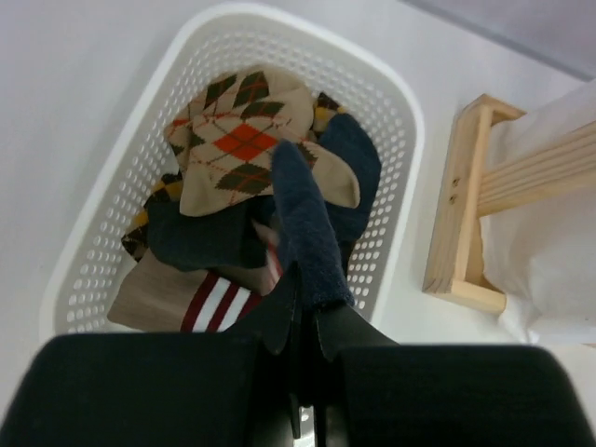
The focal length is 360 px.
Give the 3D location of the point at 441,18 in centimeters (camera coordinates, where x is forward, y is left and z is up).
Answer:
(50.0, -19.3, 28.6)

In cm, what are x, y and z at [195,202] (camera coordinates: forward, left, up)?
(30.4, 9.0, 1.8)

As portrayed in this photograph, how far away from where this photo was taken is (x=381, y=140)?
0.385 m

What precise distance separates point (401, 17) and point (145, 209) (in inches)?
16.02

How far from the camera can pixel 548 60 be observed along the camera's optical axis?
0.538 metres

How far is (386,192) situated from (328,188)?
9.6 cm

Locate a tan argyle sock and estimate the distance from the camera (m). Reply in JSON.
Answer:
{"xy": [247, 140], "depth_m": 0.316}

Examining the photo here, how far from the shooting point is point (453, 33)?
0.494m

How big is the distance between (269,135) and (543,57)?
481mm

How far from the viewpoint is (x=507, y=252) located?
398 millimetres

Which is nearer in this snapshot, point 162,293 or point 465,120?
point 162,293

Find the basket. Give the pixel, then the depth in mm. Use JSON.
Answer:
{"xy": [402, 103], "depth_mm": 351}

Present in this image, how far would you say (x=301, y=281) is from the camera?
0.390ft

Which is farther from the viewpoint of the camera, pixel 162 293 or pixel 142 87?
pixel 142 87

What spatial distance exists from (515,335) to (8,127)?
540mm

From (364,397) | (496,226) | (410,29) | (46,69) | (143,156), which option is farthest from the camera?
(410,29)

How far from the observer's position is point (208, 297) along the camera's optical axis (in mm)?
315

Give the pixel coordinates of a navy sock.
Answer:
[307,233]

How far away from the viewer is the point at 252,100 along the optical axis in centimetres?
35.5

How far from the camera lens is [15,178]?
33.0cm

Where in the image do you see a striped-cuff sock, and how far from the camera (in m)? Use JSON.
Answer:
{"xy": [200, 298], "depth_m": 0.313}
